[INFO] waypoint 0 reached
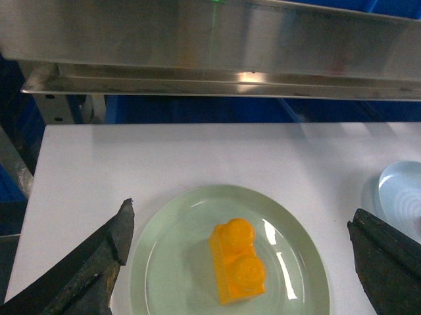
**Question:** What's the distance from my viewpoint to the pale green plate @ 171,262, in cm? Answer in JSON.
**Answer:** {"answer_cm": 24.6}

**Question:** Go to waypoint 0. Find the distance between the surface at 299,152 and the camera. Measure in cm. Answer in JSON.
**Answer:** {"answer_cm": 37.6}

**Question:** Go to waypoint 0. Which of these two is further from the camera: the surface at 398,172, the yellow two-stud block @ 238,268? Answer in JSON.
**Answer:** {"answer": "surface at 398,172"}

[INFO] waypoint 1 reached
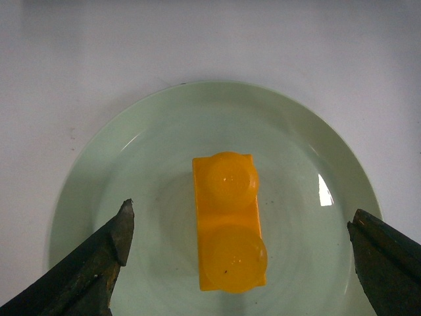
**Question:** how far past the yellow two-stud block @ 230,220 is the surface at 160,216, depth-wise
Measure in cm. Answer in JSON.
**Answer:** {"answer_cm": 5.1}

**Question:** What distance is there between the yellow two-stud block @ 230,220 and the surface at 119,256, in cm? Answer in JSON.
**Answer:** {"answer_cm": 4.2}

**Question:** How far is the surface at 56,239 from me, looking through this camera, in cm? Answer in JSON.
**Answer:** {"answer_cm": 13.6}

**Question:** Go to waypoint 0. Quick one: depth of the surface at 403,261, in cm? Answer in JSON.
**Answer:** {"answer_cm": 7.6}

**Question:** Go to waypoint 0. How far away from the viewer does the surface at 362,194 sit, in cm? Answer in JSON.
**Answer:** {"answer_cm": 35.0}

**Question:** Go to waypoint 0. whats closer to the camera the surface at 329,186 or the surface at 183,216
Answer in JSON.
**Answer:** {"answer": "surface at 183,216"}

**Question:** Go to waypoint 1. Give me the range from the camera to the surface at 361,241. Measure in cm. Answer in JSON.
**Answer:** {"answer_cm": 9.6}

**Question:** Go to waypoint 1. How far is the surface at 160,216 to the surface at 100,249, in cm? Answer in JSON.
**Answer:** {"answer_cm": 7.8}

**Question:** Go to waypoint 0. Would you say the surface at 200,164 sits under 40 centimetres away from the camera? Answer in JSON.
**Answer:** {"answer": true}

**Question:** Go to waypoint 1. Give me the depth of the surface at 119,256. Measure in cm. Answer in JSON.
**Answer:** {"answer_cm": 9.0}

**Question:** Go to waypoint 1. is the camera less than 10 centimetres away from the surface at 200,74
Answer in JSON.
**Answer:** {"answer": false}

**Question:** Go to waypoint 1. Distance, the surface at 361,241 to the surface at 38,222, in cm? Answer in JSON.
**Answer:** {"answer_cm": 16.9}

